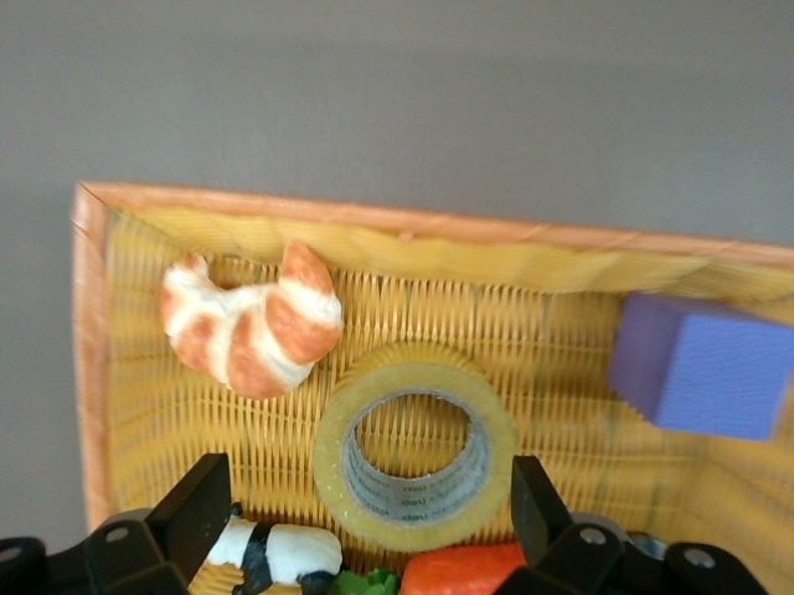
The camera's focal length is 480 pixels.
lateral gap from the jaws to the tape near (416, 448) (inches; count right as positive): 0.8
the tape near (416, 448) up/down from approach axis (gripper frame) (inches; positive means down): 1.8
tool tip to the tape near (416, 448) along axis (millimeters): 146
